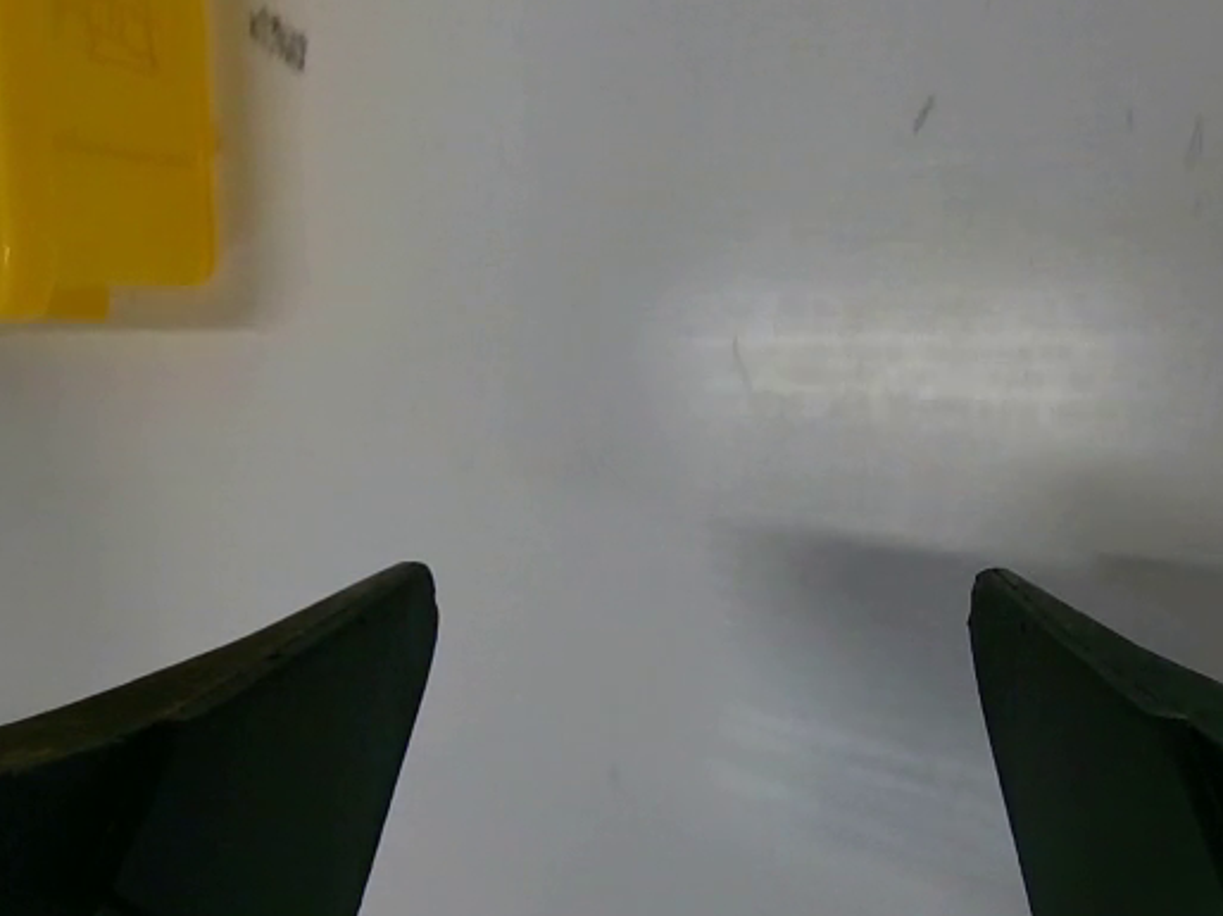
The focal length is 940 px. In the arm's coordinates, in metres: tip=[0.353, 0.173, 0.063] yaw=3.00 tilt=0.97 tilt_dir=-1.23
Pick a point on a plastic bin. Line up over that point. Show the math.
Plastic bin: pixel (82, 160)
Where the gripper would land: (833, 555)
Offset right in the picture ≈ -0.207 m
Offset up in the picture ≈ 0.098 m
Picture right, in the arm's axes = (cos(yaw), sin(yaw)) = (cos(3.00), sin(3.00)) = (-0.990, 0.141)
Picture up, in the arm's axes = (-sin(yaw), cos(yaw)) = (-0.141, -0.990)
Move = offset right · picture right + offset up · picture up = -0.207 · (-0.990, 0.141) + 0.098 · (-0.141, -0.990) = (0.191, -0.126) m
Target = tip + move = (0.353, 0.173) + (0.191, -0.126) = (0.544, 0.047) m
Length of the move = √(0.191² + (-0.126)²) = 0.229 m
Lined up before the move (within 0.02 m)? 0.229 ≥ 0.02, so no
